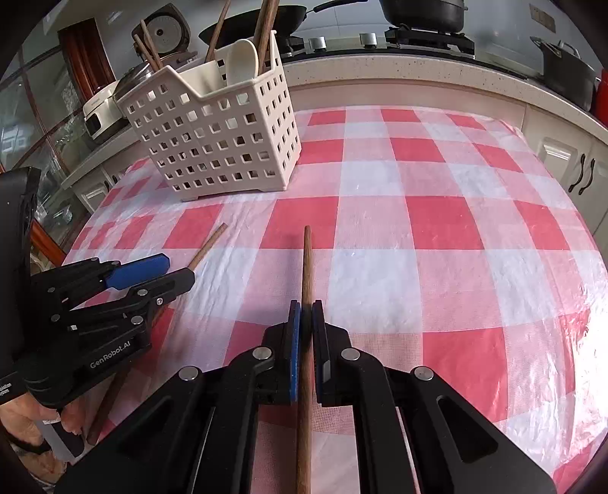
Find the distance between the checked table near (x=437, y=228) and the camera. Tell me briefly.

Close to 6.1 inches.

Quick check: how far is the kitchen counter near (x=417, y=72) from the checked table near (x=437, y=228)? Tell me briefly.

Straight line: 11.3 inches.

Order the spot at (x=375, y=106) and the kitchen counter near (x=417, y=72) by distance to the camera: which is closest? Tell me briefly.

I'd say the kitchen counter near (x=417, y=72).

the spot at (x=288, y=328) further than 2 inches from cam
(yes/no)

yes

